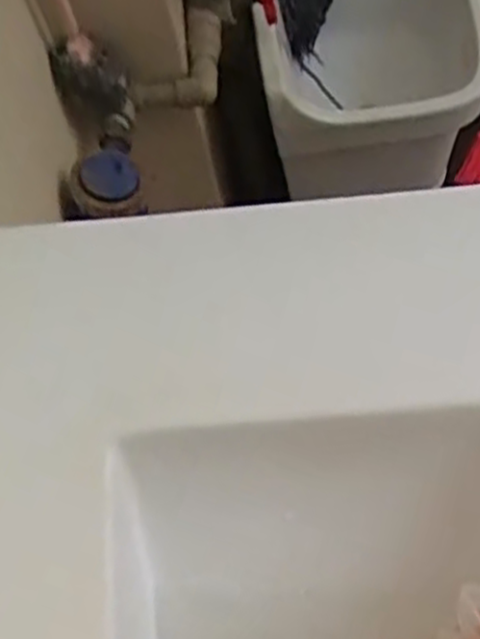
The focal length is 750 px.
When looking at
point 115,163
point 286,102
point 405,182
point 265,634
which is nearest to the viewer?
point 265,634

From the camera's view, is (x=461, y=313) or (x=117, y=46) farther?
(x=117, y=46)

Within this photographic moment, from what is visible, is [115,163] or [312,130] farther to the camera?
[312,130]

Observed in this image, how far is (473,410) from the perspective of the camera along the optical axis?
46.5cm

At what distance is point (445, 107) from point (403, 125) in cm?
6.2

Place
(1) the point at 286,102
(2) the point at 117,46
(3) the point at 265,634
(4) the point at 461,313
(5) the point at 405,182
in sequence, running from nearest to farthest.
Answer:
(3) the point at 265,634 < (4) the point at 461,313 < (2) the point at 117,46 < (1) the point at 286,102 < (5) the point at 405,182

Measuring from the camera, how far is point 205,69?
38.79 inches

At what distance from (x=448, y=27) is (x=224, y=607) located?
3.487 feet

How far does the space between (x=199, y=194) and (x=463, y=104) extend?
383 mm

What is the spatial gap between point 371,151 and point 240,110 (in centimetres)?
19.8

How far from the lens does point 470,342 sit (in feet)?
2.135

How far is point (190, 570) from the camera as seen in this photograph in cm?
49.9

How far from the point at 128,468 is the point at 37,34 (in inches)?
20.79

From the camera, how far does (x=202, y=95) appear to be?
99.6 cm

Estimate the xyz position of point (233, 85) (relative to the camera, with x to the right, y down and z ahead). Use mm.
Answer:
(-2, -311, 1116)

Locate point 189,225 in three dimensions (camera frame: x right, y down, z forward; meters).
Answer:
(-0.033, -0.062, 0.561)

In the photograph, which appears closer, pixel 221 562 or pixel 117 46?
pixel 221 562

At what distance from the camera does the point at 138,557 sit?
0.496 metres

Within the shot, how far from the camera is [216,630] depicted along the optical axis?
49.2 centimetres

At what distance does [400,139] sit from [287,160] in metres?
0.169

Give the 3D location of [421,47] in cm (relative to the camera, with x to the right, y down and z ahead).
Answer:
(30.5, -43.5, 130.5)

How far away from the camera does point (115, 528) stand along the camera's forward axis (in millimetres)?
495

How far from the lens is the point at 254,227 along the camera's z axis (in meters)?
0.565
